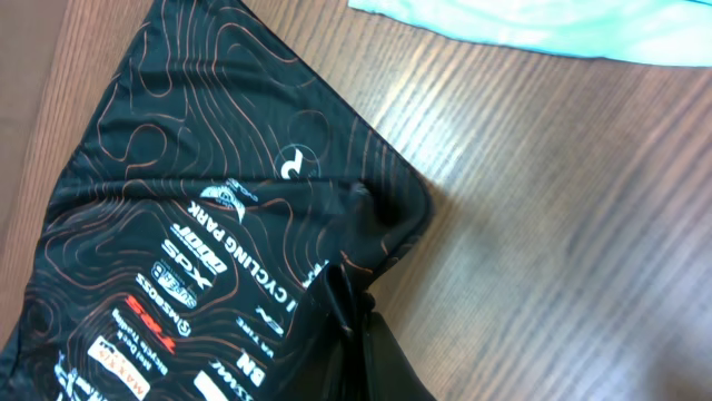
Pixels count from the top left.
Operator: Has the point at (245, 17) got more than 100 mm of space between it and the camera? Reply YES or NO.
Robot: YES
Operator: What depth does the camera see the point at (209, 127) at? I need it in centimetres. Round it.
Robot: 34
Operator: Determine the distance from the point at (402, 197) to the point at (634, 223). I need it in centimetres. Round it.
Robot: 16
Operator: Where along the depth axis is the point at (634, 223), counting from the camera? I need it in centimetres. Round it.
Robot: 23
